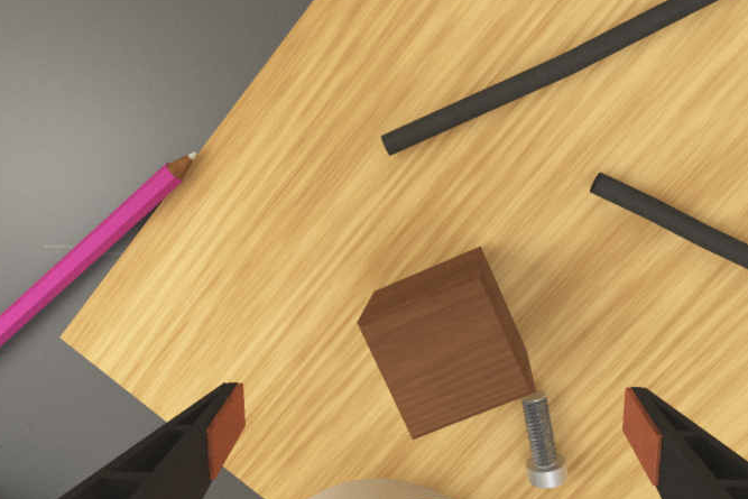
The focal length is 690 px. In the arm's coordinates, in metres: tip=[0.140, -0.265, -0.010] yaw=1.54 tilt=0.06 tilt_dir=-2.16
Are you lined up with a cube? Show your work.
Cube: at (446, 343)
Going straight down, the gripper lands at: (443, 332)
Error right in the picture ≈ 0.001 m
Error up in the picture ≈ -0.003 m
Picture right, in the arm's axes = (cos(yaw), sin(yaw)) = (cos(1.54), sin(1.54)) = (0.031, 1.000)
Picture up, in the arm's axes = (-sin(yaw), cos(yaw)) = (-1.000, 0.031)
Move = error right · picture right + error up · picture up = 0.001 · (0.031, 1.000) + (-0.003) · (-1.000, 0.031) = (0.003, 0.001) m
Goal = tip + move = (0.140, -0.265) + (0.003, 0.001) = (0.143, -0.264) m
Length of the move = √(0.003² + 0.001²) = 0.003 m
Lined up (within 0.02 m)? 0.003 < 0.02, so yes
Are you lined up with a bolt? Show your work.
Bolt: at (542, 444)
Going straight down, the gripper lands at: (443, 332)
Error right in the picture ≈ 0.029 m
Error up in the picture ≈ -0.042 m
Picture right, in the arm's axes = (cos(yaw), sin(yaw)) = (cos(1.54), sin(1.54)) = (0.031, 1.000)
Picture up, in the arm's axes = (-sin(yaw), cos(yaw)) = (-1.000, 0.031)
Move = error right · picture right + error up · picture up = 0.029 · (0.031, 1.000) + (-0.042) · (-1.000, 0.031) = (0.043, 0.028) m
Goal = tip + move = (0.140, -0.265) + (0.043, 0.028) = (0.183, -0.237) m
Length of the move = √(0.043² + 0.028²) = 0.051 m
Lined up (within 0.02 m)? 0.051 ≥ 0.02, so no
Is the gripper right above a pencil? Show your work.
Pencil: at (68, 268)
Going straight down, the gripper lands at: (443, 332)
Error right in the picture ≈ -0.116 m
Error up in the picture ≈ 0.008 m
Picture right, in the arm's axes = (cos(yaw), sin(yaw)) = (cos(1.54), sin(1.54)) = (0.031, 1.000)
Picture up, in the arm's axes = (-sin(yaw), cos(yaw)) = (-1.000, 0.031)
Move = error right · picture right + error up · picture up = -0.116 · (0.031, 1.000) + 0.008 · (-1.000, 0.031) = (-0.012, -0.116) m
Goal = tip + move = (0.140, -0.265) + (-0.012, -0.116) = (0.128, -0.381) m
Length of the move = √((-0.012)² + (-0.116)²) = 0.117 m
Lined up (within 0.02 m)? 0.117 ≥ 0.02, so no
